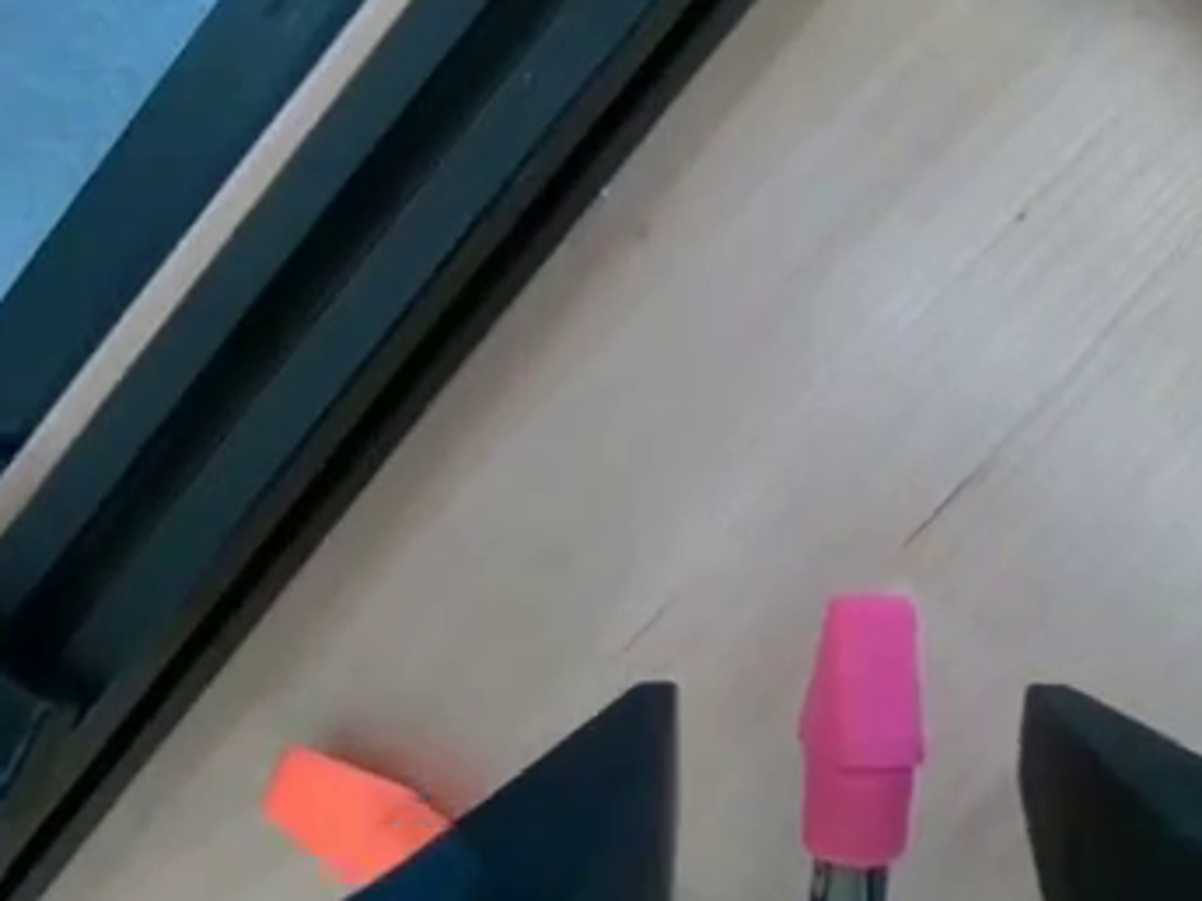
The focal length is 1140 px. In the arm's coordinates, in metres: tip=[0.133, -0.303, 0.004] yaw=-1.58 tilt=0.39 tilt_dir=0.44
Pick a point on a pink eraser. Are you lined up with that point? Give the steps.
Pink eraser: pixel (861, 696)
Spot straight below the gripper: (870, 725)
Error right in the picture ≈ -0.001 m
Error up in the picture ≈ 0.003 m
Picture right, in the arm's axes = (cos(yaw), sin(yaw)) = (cos(-1.58), sin(-1.58)) = (-0.009, -1.000)
Picture up, in the arm's axes = (-sin(yaw), cos(yaw)) = (1.000, -0.009)
Move = error right × picture right + error up × picture up = -0.001 × (-0.009, -1.000) + 0.003 × (1.000, -0.009) = (0.003, 0.001) m
Target = tip + move = (0.133, -0.303) + (0.003, 0.001) = (0.136, -0.302) m
Distance to move = √(0.003² + 0.001²) = 0.003 m
Lined up (within 0.02 m)? 0.003 < 0.02, so yes
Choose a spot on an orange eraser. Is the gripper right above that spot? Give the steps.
Orange eraser: pixel (358, 815)
Spot straight below the gripper: (870, 725)
Error right in the picture ≈ -0.059 m
Error up in the picture ≈ -0.014 m
Picture right, in the arm's axes = (cos(yaw), sin(yaw)) = (cos(-1.58), sin(-1.58)) = (-0.009, -1.000)
Picture up, in the arm's axes = (-sin(yaw), cos(yaw)) = (1.000, -0.009)
Move = error right × picture right + error up × picture up = -0.059 × (-0.009, -1.000) + (-0.014) × (1.000, -0.009) = (-0.013, 0.059) m
Target = tip + move = (0.133, -0.303) + (-0.013, 0.059) = (0.120, -0.244) m
Distance to move = √((-0.013)² + 0.059²) = 0.060 m
Lined up (within 0.02 m)? 0.060 ≥ 0.02, so no
